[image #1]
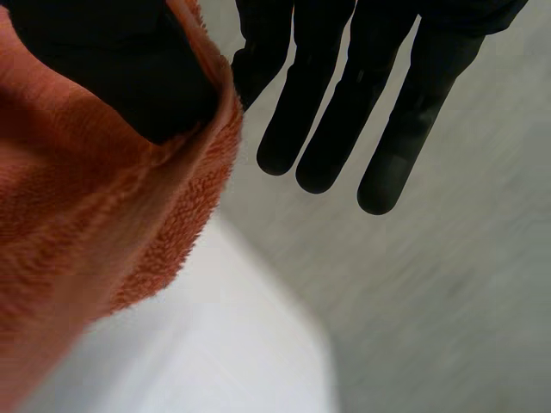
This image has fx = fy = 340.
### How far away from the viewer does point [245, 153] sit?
58.7 centimetres

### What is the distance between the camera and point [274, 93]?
56.1 centimetres

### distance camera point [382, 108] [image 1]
52.7 centimetres

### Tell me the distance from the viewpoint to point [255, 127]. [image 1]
57.6 centimetres

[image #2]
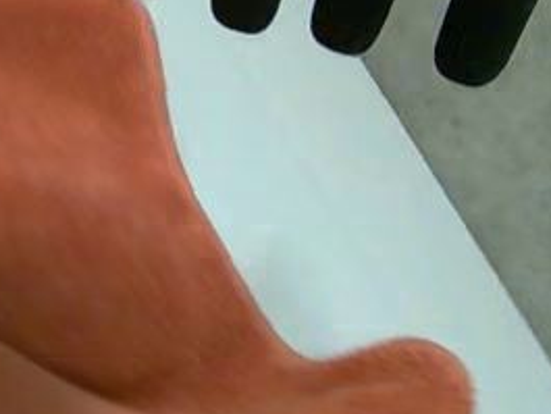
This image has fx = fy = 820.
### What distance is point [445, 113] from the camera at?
62.9 centimetres

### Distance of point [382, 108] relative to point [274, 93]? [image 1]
17.5 centimetres

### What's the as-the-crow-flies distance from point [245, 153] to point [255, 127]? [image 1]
4.6 centimetres

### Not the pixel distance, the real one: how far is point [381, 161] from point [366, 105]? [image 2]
5.3 centimetres

